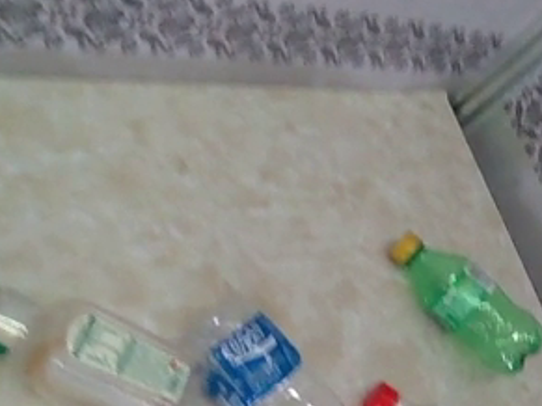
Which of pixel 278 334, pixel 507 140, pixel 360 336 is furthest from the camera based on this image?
pixel 507 140

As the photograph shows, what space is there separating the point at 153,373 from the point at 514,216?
521 millimetres

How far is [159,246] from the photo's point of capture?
1.883 feet

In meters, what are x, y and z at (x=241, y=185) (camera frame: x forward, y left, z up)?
(0.643, 0.024, 0.014)

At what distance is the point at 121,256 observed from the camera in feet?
1.821

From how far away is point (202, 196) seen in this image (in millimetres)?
617

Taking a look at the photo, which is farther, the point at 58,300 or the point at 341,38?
the point at 341,38

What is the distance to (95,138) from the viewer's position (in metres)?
0.598

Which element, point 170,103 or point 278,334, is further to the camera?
point 170,103

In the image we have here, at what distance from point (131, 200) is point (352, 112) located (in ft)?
0.913

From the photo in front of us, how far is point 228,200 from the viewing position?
2.061ft

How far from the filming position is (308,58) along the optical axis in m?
0.705

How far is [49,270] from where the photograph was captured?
52.2 cm

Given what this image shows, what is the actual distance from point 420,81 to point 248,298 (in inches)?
14.06

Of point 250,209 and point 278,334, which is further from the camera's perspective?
point 250,209

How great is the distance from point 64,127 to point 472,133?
0.484m

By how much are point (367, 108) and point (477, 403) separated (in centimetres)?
32.3

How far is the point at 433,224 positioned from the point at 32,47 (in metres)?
0.401

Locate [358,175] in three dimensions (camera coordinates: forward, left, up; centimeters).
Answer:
(72.0, -8.6, 2.6)

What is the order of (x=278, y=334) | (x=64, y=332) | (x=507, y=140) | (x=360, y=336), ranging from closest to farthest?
1. (x=64, y=332)
2. (x=278, y=334)
3. (x=360, y=336)
4. (x=507, y=140)

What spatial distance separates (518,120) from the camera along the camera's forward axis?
0.827m

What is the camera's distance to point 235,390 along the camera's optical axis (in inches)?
19.42

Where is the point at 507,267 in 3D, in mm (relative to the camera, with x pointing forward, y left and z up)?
(764, -253, -68)
